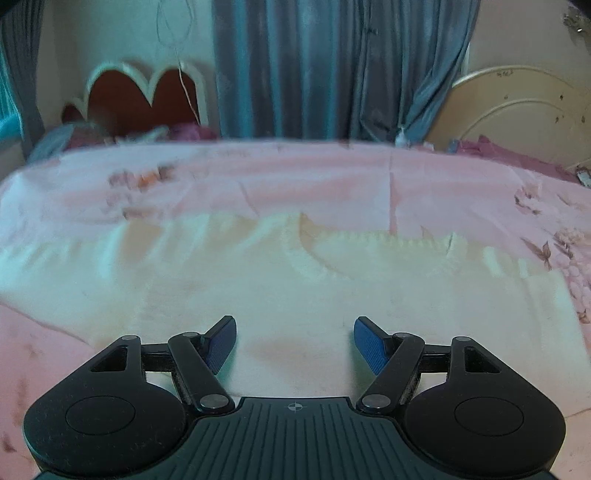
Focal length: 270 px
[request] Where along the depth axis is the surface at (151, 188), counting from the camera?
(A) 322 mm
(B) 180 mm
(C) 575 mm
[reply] A
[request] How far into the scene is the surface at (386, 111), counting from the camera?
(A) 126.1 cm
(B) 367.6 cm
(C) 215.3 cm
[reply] A
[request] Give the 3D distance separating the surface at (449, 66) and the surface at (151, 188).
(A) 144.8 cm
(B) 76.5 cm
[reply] A
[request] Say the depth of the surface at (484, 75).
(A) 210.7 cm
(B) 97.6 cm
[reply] B
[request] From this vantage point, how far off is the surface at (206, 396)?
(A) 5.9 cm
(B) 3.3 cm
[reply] A
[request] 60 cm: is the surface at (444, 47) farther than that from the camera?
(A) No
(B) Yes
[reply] B
